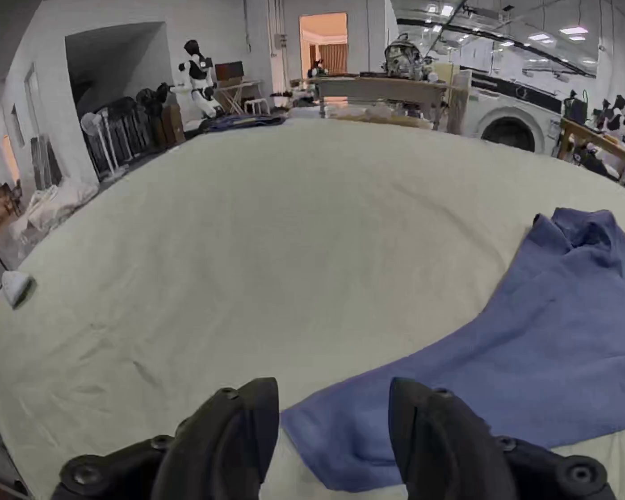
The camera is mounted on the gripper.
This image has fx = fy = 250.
> Which is nearer to us in this shot, the spot at pixel (521, 164) or the spot at pixel (223, 205)?
Options: the spot at pixel (223, 205) | the spot at pixel (521, 164)
the spot at pixel (223, 205)
> Estimate the camera's range to the spot at pixel (290, 225).
Options: 118.5 in | 56.3 in | 26.7 in | 12.7 in
12.7 in
> From the camera, how far is the spot at pixel (357, 79)?
Options: 48.3 in | 105.6 in | 10.1 in | 22.1 in
48.3 in
> Estimate depth: the spot at pixel (141, 172).
Options: 22.3 in | 11.2 in
22.3 in
> checking depth order, the spot at pixel (169, 88) or the spot at pixel (471, 192) nearer the camera?
Options: the spot at pixel (169, 88) | the spot at pixel (471, 192)
the spot at pixel (471, 192)
> Measure the straight-line distance from the spot at pixel (471, 192) to the spot at pixel (521, 164).
Options: 10.7 in | 15.4 in | 7.5 in
15.4 in
